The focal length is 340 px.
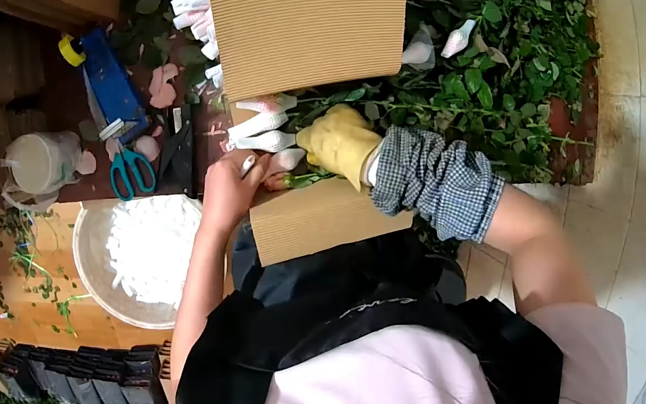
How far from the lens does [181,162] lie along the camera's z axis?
51.3cm

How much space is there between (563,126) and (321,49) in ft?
2.36

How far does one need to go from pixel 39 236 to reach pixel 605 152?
234.0 centimetres

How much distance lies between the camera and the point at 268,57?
0.34m

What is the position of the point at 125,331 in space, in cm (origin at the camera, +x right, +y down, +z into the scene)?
(-104.0, 67.8, 147.4)

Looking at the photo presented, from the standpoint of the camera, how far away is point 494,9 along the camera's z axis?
1.363ft

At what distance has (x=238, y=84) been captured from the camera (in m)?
0.35

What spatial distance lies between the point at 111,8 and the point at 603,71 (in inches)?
48.67

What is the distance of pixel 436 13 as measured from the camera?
0.44 m

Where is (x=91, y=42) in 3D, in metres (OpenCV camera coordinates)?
(-0.384, -0.268, 0.422)

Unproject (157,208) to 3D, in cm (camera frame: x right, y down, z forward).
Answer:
(-60.4, 2.1, 114.0)

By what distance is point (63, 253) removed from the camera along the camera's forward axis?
131.7cm

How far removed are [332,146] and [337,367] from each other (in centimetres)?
27.3

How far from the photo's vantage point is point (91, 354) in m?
1.38

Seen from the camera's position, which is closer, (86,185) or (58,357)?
(86,185)

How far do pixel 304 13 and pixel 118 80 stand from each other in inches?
13.38

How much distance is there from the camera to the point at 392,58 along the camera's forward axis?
0.38m

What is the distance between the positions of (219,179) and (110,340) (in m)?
1.67

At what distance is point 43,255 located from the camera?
4.171ft
